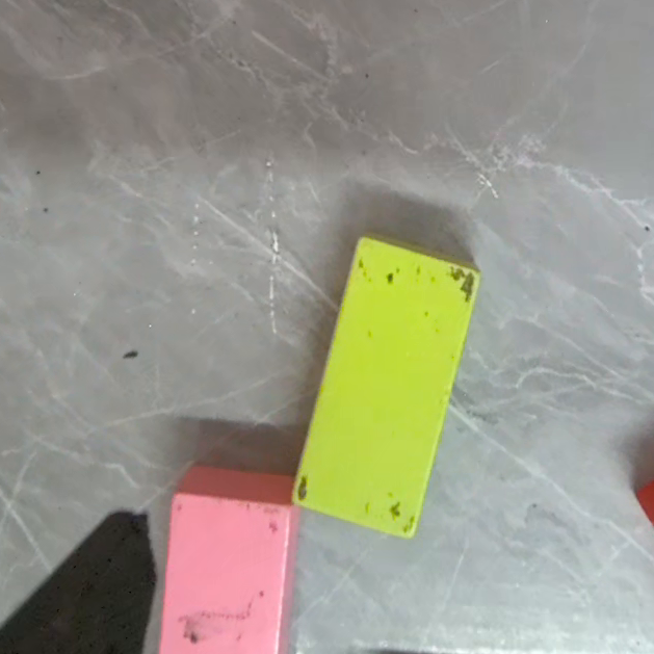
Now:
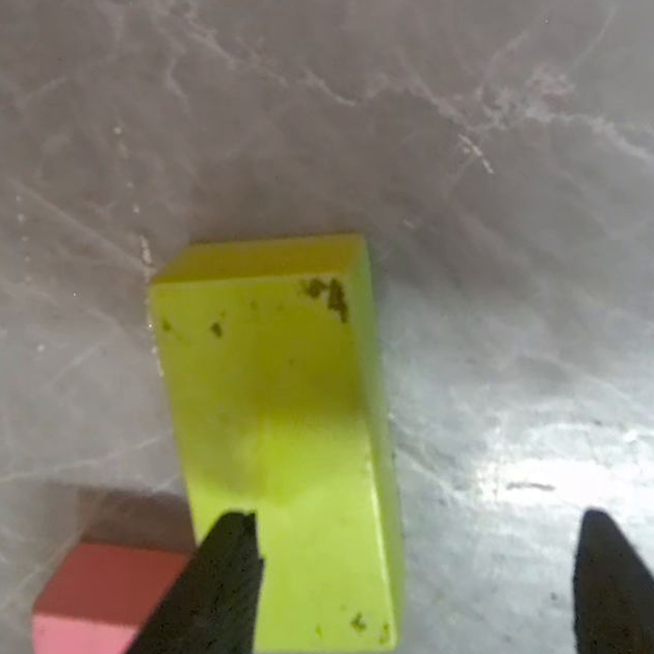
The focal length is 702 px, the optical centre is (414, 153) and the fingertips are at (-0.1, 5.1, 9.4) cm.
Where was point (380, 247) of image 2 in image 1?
[428, 243]
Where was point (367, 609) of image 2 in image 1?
[405, 501]
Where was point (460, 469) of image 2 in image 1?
[471, 403]
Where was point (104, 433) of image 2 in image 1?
[227, 376]
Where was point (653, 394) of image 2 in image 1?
[597, 347]
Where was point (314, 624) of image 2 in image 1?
[365, 501]
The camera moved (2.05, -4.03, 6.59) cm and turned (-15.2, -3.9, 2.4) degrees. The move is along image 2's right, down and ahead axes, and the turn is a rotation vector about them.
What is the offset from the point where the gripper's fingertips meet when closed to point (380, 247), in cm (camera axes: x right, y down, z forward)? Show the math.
In image 1: (428, 243)
Lens distortion: small
Without the rotation = (428, 243) rotated by (15.2, 3.9, -2.4) degrees = (476, 54)
Parallax in y = 54 − 247 = -193 px
Pixels from centre = 54 − 153 = -99 px
Depth = (focal length × move down − pixels from centre × move ahead) / parallax = (702 × (-4.03) − (-99) × 6.59) / (-193) = (-2829.06 − (-652.41)) / (-193) = -2176.65 / (-193) = 11.3 cm
Right of the camera = (x − centre x) × depth / focal length = (380 − 414) × 11.3 / 702 = -0.5 cm
Down from the camera = (y − centre y) × depth / focal length = (247 − 153) × 11.3 / 702 = 1.5 cm
Offset = (right, down, depth) − fingertips = (-0.5, 1.5, 11.3) − (-0.1, 5.1, 9.4) = (-0.4, -3.6, 1.9) cm
Between the fingers? no
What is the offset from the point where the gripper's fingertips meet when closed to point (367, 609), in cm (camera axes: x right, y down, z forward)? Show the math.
In image 1: (405, 501)
Lens distortion: small
Without the rotation = (405, 501) rotated by (15.2, 3.9, -2.4) degrees = (461, 291)
Parallax in y = 291 − 609 = -318 px
Pixels from centre = 291 − 153 = 138 px
Depth = (focal length × move down − pixels from centre × move ahead) / parallax = (702 × (-4.03) − 138 × 6.59) / (-318) = (-2829.06 − 909.42) / (-318) = -3738.48 / (-318) = 11.8 cm
Right of the camera ≈ -0.8 cm
Down from the camera ≈ 7.2 cm
Offset = (right, down, depth) − fingertips = (-0.8, 7.2, 11.8) − (-0.1, 5.1, 9.4) = (-0.7, 2.1, 2.4) cm
Between the fingers? no
